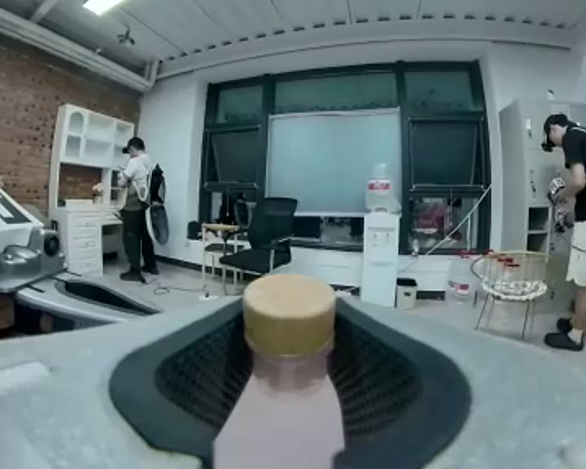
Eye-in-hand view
[request] Please report the distance between the lens and the surface at 286,134. I need it in feet. Roughly is fine. Use a full sentence.
[reply] The camera sees the surface at 286,134 at a depth of 9ft.
[request] What distance separates the surface at 147,281 from the surface at 142,87 in feet? Roughly is fine. Use a full sentence.
[reply] In the real scene, the surface at 147,281 and the surface at 142,87 are separated by 9ft, point to point.
[request] Can you tell how far the surface at 142,87 is from the camera in feet? Roughly is fine. Use a full sentence.
[reply] By my estimate, the surface at 142,87 is 9ft from the camera.
[request] Need depth of the surface at 147,281 from the camera. I need it in feet. Roughly is fine. Use a full sentence.
[reply] Along the camera's viewing axis, the surface at 147,281 is 8ft out.
[request] Need depth of the surface at 436,200 from the camera. I need it in feet. Roughly is fine. Use a full sentence.
[reply] The distance between the lens and the surface at 436,200 is 8ft.
[request] closer one? the surface at 464,136 / the surface at 144,113
Use a full sentence.
[reply] Between the surface at 464,136 and the surface at 144,113, the one closer to the camera is the surface at 464,136.
[request] Roughly how far is the surface at 286,134 from the surface at 144,113 in the actual scene in feet? Roughly is fine. Use a full sentence.
[reply] Taking depth into account, the surface at 286,134 and the surface at 144,113 are 7ft apart.
[request] depth from camera for the surface at 258,102
I need it in feet. Roughly is fine. Use a full sentence.
[reply] In camera coordinates, the surface at 258,102 has a depth of 10ft.
